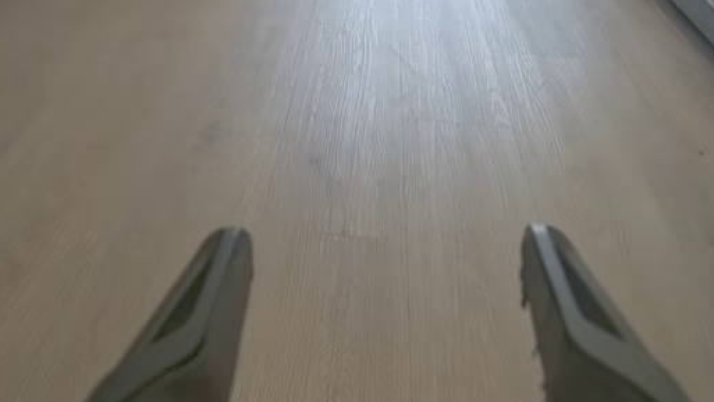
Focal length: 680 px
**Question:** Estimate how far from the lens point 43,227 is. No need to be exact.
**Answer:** 0.86 m

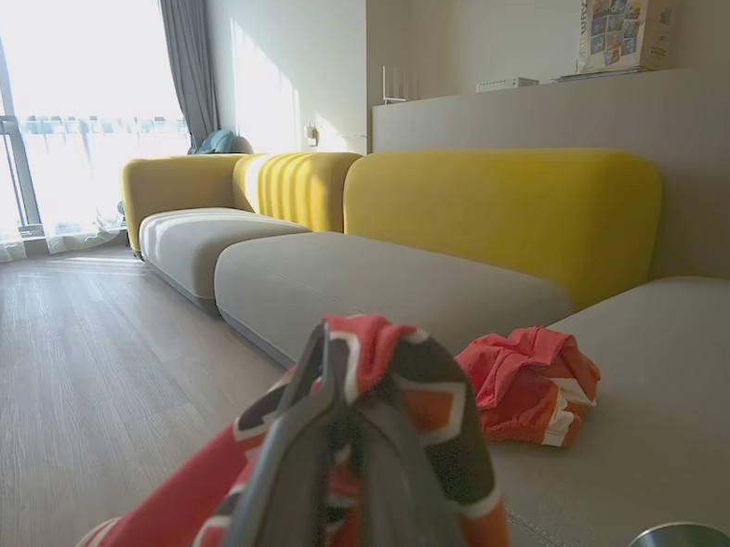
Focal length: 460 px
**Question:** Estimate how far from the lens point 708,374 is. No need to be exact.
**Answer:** 0.64 m

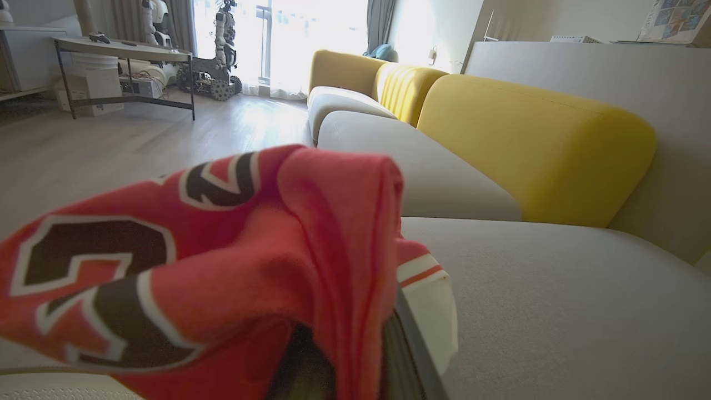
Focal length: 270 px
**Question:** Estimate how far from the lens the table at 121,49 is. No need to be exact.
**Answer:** 1.70 m

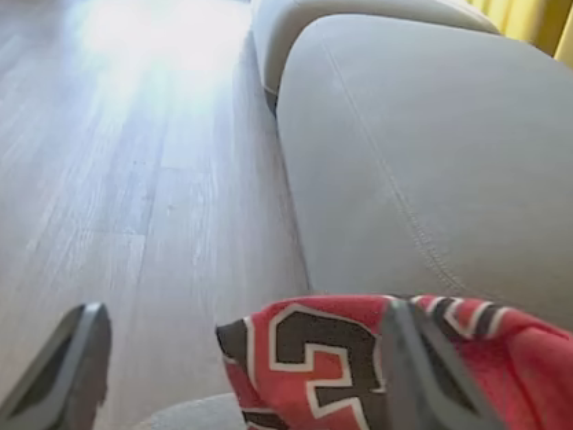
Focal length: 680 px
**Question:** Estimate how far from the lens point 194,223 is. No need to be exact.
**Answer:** 1.38 m

